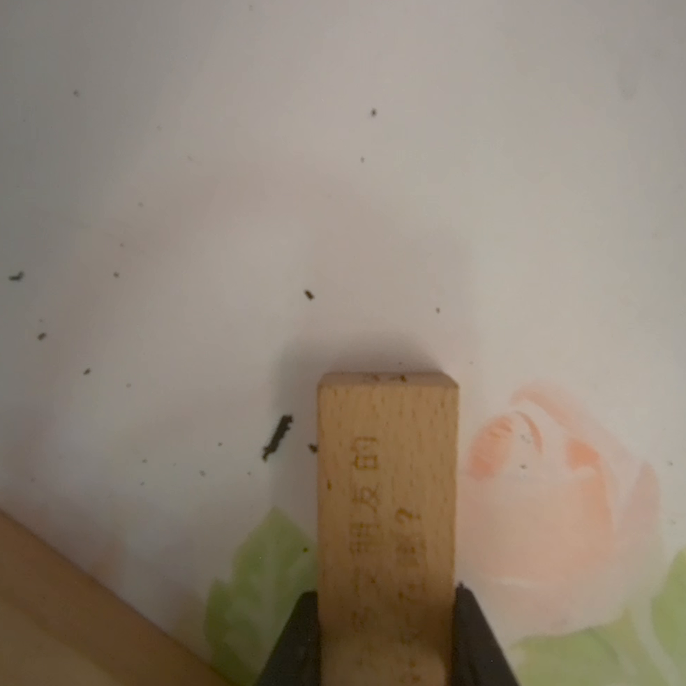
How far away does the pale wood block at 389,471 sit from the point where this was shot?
7.9 centimetres.
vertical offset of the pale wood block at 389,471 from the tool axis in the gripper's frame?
Up 3.6 centimetres.
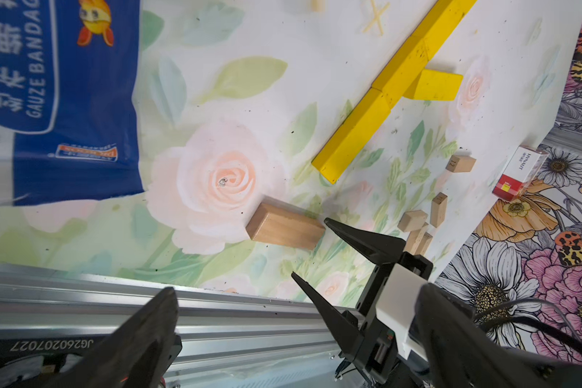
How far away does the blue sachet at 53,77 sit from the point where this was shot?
9.0 centimetres.
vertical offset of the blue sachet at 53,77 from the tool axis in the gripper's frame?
Up 7.4 centimetres.
